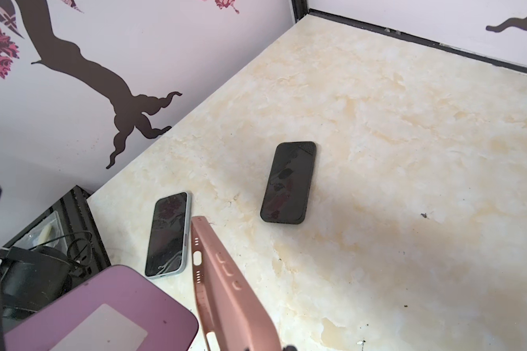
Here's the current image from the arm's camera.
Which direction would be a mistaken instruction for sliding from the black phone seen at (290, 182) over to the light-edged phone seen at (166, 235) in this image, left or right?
right
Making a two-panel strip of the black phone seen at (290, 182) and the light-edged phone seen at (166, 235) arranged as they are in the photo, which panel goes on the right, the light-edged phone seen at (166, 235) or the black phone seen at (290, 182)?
the black phone
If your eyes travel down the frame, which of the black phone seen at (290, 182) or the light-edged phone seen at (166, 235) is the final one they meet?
the light-edged phone
